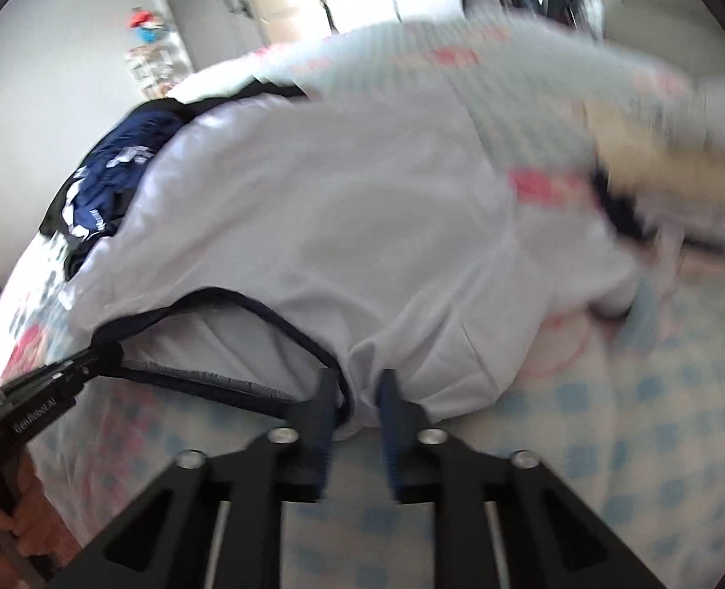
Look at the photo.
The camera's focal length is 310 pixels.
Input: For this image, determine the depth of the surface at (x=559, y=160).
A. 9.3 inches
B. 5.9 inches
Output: A. 9.3 inches
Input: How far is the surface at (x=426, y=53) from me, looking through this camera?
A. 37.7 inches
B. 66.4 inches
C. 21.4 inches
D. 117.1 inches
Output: C. 21.4 inches
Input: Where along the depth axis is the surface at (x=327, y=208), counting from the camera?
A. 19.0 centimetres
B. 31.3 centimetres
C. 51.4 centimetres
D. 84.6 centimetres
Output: A. 19.0 centimetres
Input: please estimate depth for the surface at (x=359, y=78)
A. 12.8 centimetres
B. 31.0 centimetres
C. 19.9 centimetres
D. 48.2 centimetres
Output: D. 48.2 centimetres
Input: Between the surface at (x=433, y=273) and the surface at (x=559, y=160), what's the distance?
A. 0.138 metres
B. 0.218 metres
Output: B. 0.218 metres
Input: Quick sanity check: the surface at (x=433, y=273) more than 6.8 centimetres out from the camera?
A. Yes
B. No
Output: A. Yes
